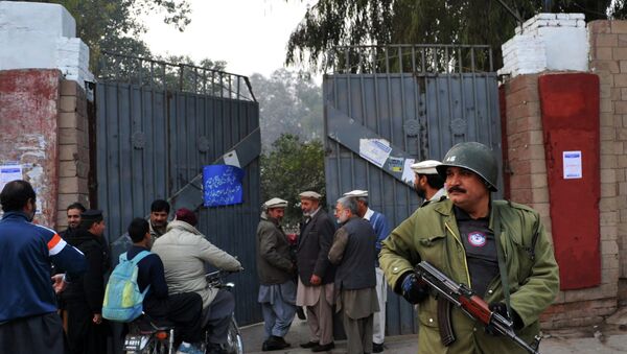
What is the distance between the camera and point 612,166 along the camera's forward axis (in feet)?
21.2

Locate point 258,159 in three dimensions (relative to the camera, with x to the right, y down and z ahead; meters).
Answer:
(-0.69, -0.22, 7.85)

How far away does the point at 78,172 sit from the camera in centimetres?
561

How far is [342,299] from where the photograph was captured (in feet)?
19.7

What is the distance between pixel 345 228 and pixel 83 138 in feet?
8.46

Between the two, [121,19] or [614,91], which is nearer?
[614,91]

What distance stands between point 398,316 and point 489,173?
420 centimetres

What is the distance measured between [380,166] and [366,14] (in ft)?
13.3

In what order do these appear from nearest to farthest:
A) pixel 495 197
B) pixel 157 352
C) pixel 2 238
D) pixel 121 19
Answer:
pixel 2 238, pixel 157 352, pixel 495 197, pixel 121 19

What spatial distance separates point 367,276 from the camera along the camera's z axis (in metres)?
5.71

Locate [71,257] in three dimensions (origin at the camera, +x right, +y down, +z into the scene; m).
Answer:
(-1.43, 0.48, 3.67)

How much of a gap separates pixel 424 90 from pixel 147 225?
3.50m

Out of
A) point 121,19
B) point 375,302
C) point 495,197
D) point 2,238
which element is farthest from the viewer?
point 121,19

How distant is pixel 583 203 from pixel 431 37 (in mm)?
3787

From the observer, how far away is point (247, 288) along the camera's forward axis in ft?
24.9

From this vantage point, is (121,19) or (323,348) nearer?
(323,348)

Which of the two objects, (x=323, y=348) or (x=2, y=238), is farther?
(x=323, y=348)

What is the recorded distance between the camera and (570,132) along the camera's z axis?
20.7 feet

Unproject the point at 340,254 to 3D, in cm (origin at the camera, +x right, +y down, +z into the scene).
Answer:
(24, 71, 568)

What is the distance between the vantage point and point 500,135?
681 centimetres

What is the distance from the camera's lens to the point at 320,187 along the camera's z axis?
1235 centimetres

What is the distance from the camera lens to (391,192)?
6.68 meters

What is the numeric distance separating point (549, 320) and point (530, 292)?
4102 mm
